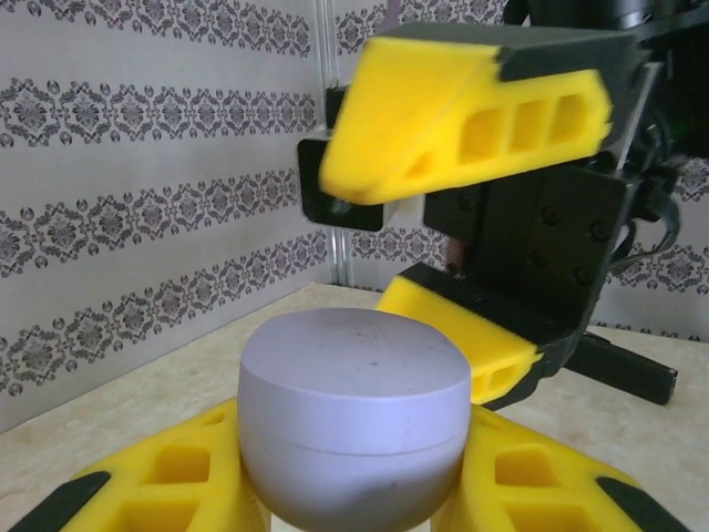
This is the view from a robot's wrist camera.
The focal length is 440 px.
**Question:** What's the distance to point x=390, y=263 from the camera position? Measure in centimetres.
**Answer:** 90.0

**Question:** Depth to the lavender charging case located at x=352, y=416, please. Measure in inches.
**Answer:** 2.2

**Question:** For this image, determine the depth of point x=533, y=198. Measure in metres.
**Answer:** 0.142

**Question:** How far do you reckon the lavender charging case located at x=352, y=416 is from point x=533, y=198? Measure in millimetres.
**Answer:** 113

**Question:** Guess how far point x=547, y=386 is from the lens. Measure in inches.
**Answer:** 19.4

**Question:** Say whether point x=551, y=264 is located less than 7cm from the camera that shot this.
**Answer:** No

